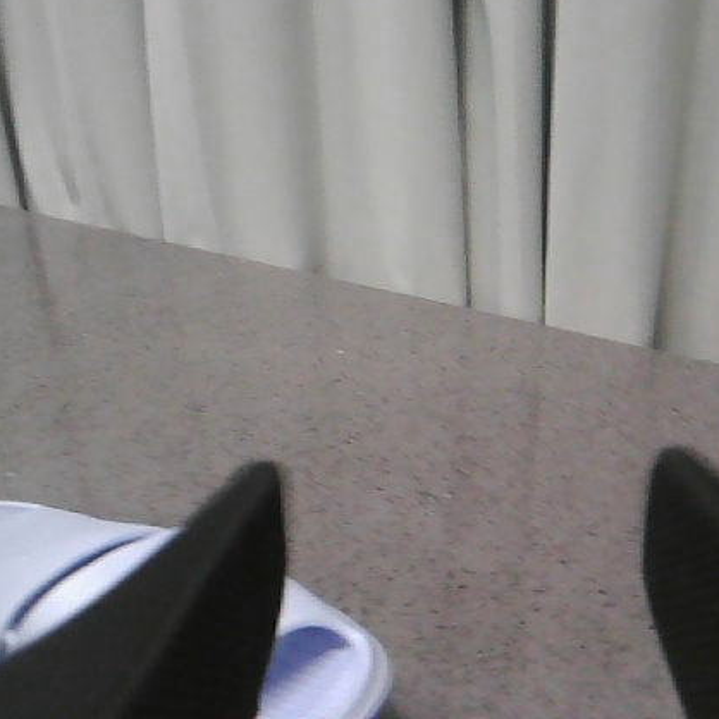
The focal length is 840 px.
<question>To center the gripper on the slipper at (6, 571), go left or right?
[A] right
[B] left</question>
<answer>[B]</answer>
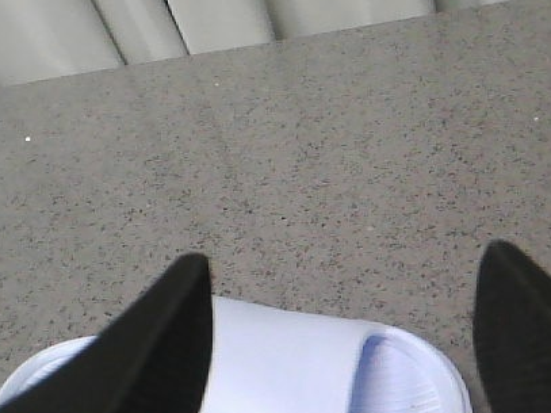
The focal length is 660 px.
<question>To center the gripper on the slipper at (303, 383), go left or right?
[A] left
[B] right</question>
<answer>[A]</answer>
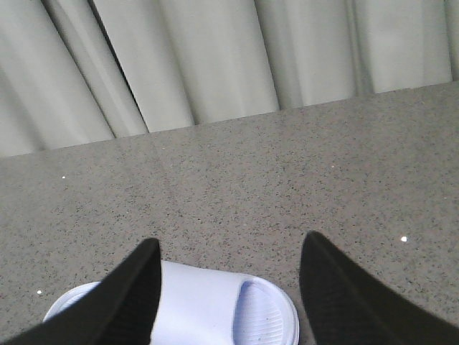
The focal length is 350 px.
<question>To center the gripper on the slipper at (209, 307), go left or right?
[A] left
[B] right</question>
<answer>[A]</answer>
